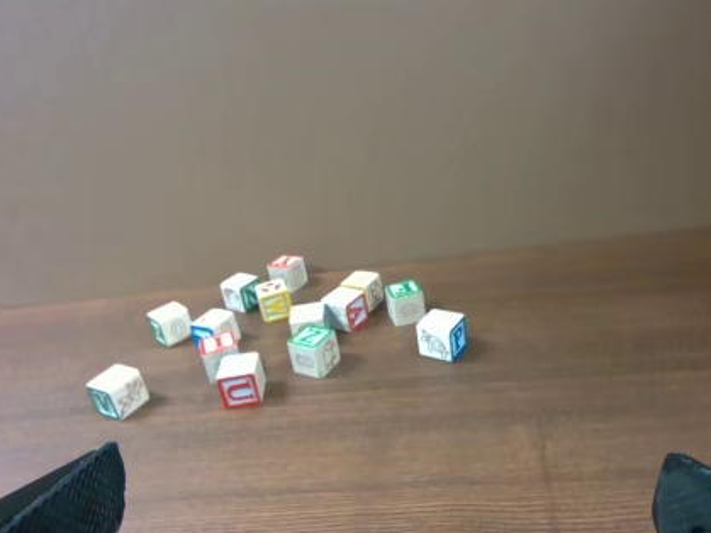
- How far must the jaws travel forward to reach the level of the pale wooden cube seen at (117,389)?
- 28.3 centimeters
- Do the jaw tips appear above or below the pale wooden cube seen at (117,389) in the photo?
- below
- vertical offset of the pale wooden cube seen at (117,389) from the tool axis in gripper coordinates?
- 18.9 centimeters down
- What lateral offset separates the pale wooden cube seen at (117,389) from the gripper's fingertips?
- 21.7 centimeters left
